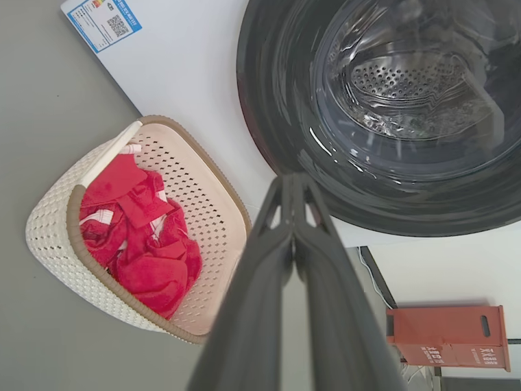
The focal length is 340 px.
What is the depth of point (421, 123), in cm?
54.9
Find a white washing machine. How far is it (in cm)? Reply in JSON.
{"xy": [452, 52], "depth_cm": 46.5}
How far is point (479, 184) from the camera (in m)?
0.531
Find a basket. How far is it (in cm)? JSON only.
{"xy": [175, 156], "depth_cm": 56.3}
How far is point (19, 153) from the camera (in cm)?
44.2
